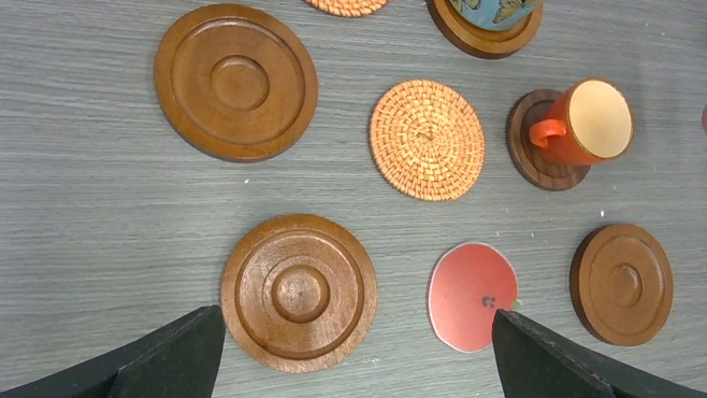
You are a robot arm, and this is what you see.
A person stands in front of the camera, facing it. Which of their hands, right or left, is farther from the red coaster located at [474, 279]?
Answer: right
Swinging the camera left or right would put the red coaster located at [474, 279] closer to the centre of view. Which is it?
Answer: right
